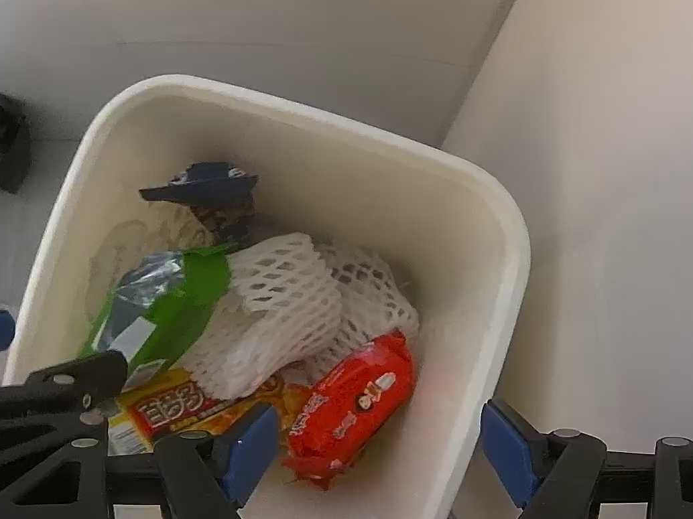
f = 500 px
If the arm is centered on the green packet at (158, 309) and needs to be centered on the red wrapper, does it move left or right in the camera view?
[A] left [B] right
B
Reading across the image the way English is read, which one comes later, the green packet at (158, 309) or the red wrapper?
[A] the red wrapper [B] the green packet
A
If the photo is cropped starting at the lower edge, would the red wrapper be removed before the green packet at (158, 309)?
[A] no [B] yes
B
